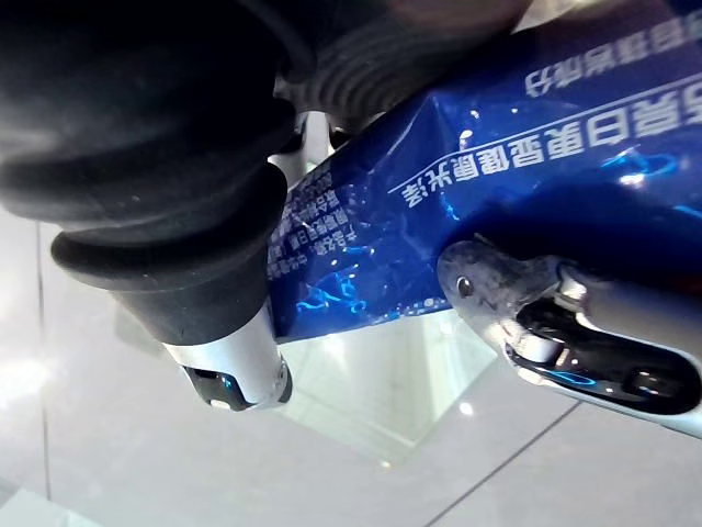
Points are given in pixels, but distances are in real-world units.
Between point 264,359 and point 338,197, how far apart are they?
0.311 ft

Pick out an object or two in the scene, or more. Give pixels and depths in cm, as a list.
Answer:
- blue tube (516, 165): 8.4 cm

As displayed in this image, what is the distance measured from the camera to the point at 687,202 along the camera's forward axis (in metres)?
0.063

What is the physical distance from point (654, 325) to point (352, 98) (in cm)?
9.0

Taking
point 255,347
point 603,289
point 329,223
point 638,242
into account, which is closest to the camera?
point 638,242

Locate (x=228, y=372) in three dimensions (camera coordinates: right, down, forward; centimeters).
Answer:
(-5.4, 4.6, 15.8)

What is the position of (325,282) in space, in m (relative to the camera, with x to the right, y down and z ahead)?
(-0.007, 0.003, 0.131)

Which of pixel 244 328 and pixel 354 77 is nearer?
pixel 354 77

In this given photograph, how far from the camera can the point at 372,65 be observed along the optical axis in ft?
0.213

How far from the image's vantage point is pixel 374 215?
109 mm

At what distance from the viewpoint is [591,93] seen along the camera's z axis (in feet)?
0.230

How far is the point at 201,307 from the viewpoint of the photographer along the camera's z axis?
8.7cm

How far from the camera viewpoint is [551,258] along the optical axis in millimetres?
61

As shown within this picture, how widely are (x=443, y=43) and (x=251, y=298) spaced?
73 mm

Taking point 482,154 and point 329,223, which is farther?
point 329,223

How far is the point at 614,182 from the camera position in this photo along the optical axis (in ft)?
0.241

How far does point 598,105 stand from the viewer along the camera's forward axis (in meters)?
0.070

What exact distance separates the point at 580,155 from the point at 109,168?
93 mm
